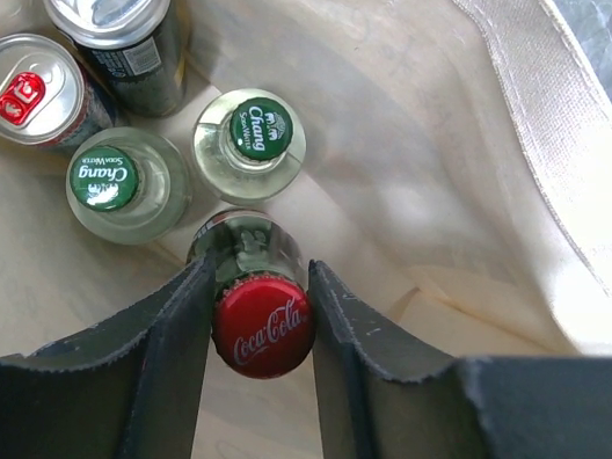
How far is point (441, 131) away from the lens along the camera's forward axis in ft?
0.69

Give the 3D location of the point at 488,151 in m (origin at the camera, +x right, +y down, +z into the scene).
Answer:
(0.072, -0.031, 0.182)

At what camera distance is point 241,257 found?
0.467ft

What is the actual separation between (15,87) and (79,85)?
0.03m

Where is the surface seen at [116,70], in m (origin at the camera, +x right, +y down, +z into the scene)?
(-0.097, -0.081, 0.223)

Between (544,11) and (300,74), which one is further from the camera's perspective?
(300,74)

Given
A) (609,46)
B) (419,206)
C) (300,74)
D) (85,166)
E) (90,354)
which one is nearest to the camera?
(90,354)

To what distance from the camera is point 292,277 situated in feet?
0.43

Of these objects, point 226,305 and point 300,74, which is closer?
point 226,305

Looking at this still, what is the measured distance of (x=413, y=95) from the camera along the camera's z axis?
0.20m

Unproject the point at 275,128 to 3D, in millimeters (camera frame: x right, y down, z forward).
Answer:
(-13, -43, 190)

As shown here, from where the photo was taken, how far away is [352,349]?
0.08m

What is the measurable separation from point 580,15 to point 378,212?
278 mm

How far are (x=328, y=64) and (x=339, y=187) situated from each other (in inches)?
5.02

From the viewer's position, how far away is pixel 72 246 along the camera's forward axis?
22.2 cm

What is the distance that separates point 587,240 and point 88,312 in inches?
7.80

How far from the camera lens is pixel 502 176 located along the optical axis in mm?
181

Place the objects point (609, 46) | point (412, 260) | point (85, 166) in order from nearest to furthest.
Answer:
1. point (85, 166)
2. point (412, 260)
3. point (609, 46)

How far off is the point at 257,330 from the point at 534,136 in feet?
0.36

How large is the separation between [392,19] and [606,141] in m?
0.08

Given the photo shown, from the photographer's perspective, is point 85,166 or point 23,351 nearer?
point 23,351

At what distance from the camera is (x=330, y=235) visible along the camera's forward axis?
37.0cm

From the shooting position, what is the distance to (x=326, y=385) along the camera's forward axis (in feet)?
0.30
